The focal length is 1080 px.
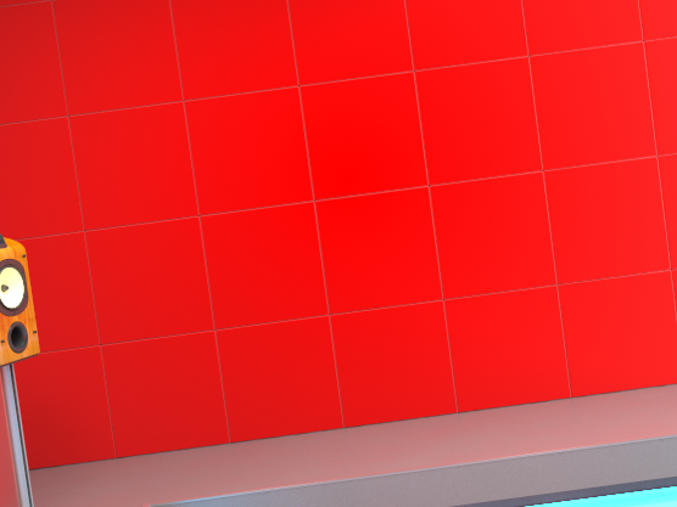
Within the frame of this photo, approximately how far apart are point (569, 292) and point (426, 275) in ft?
2.05

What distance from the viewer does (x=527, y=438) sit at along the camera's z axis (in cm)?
415

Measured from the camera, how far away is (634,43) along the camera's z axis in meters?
4.61

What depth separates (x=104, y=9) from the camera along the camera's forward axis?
4.61 m

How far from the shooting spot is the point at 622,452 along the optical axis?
12.9 feet

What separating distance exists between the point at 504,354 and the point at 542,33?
1.40 meters

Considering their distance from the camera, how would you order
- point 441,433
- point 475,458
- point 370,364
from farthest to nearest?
point 370,364
point 441,433
point 475,458

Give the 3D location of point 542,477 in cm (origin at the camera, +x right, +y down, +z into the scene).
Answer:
(74, 81, 393)

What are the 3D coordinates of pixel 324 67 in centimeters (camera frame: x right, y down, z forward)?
(-6, -80, 462)

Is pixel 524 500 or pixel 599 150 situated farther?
pixel 599 150

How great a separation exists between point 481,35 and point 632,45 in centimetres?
65

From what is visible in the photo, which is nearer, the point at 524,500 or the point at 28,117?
the point at 524,500

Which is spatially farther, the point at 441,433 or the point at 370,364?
the point at 370,364

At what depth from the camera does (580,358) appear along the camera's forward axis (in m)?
4.70

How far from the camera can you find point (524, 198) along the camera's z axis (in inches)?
183

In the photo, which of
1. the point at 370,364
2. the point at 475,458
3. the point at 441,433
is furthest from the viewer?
the point at 370,364

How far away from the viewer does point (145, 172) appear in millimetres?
4660

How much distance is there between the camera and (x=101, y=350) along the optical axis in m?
4.72

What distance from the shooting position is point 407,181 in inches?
183

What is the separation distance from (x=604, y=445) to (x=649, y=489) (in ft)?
1.22

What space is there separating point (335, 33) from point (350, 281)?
3.52ft

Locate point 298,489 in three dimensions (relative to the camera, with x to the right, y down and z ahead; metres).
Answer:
(-0.14, 0.85, 3.94)

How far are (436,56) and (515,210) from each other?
2.46ft
